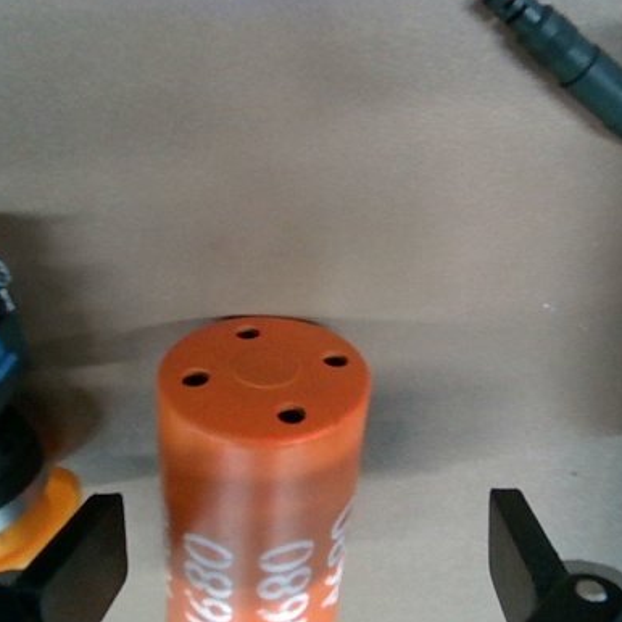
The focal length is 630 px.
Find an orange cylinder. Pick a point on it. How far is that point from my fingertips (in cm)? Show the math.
Where the fingertips would meet: pixel (310, 505), depth ≈ 16.4 cm
Orange cylinder: pixel (265, 398), depth ≈ 12.6 cm
Forward = object depth - fingertip depth = 12.6 - 16.4 = -3.8 cm
Right of the fingertips ≈ -0.7 cm
Down from the fingertips ≈ -3.6 cm
Straight-line distance = √(forward² + right² + down²) = √((-3.8)² + (-0.7)² + (-3.6)²) = 5.3 cm
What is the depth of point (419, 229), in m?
0.146
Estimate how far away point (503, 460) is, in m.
0.185
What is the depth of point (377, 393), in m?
0.168
